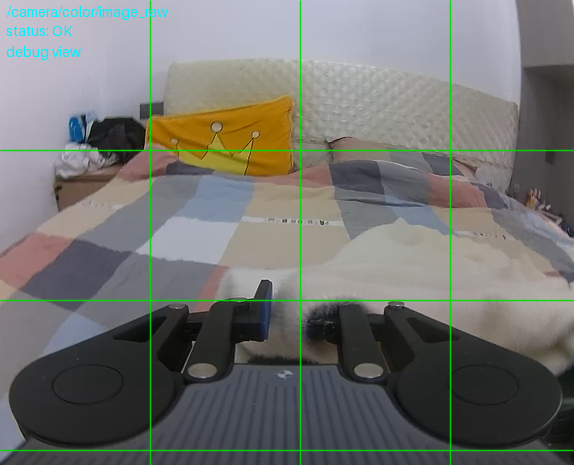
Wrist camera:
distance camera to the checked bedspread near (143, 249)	48.5 cm
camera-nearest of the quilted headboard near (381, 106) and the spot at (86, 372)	the spot at (86, 372)
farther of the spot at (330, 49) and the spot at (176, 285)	the spot at (330, 49)
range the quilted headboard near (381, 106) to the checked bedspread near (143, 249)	106.3 cm
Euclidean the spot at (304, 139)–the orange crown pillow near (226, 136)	32.5 cm
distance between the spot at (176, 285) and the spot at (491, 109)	147.3 cm
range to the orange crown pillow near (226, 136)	102.8 cm
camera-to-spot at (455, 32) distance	94.8 cm
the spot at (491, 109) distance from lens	100.5 cm
